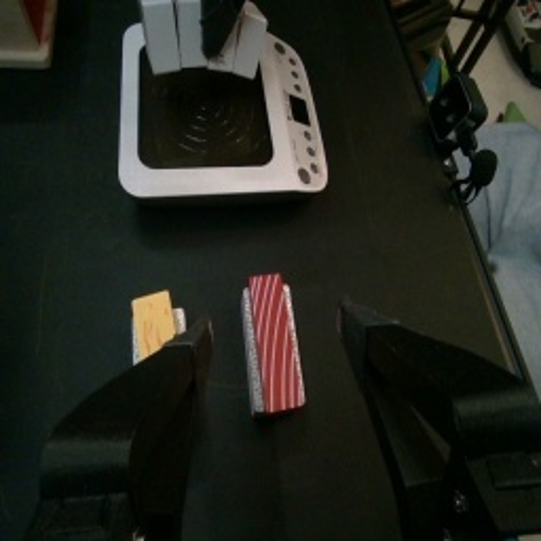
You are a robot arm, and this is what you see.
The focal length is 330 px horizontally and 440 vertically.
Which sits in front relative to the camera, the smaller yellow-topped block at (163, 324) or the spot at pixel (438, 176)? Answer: The smaller yellow-topped block at (163, 324)
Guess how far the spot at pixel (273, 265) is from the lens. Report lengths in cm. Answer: Approx. 28.0 centimeters
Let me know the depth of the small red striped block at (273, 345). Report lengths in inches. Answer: Approx. 9.0 inches
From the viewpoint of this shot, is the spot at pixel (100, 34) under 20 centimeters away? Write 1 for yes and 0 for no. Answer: 0
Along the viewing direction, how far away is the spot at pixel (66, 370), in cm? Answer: Approx. 22.2 centimeters
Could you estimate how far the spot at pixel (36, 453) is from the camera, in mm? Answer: Approx. 204 millimeters
